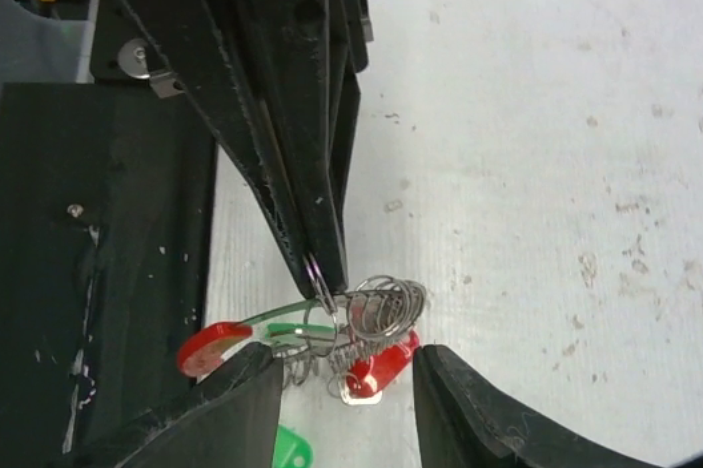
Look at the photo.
Q: The red tag at pixel (x=370, y=375) is how far from the camera? Answer in a sentence.
A: From the viewpoint of this photo, the red tag at pixel (x=370, y=375) is 0.312 m away.
Q: Work out how far left or right the red tag at pixel (x=370, y=375) is from the claw. Answer in a sentence.
A: The lateral offset of the red tag at pixel (x=370, y=375) from the gripper fingertips is 0.011 m right.
